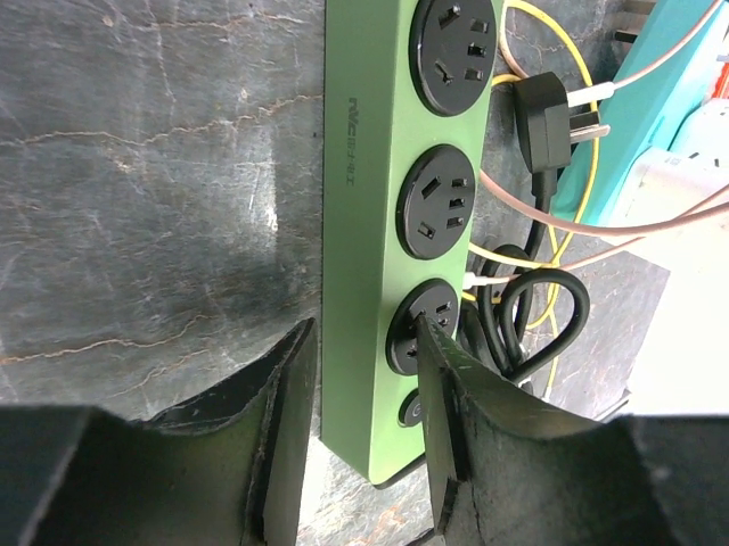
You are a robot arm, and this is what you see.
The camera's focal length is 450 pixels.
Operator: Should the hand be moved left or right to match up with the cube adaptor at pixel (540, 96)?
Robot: right
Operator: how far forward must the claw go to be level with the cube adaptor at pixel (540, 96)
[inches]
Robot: 3
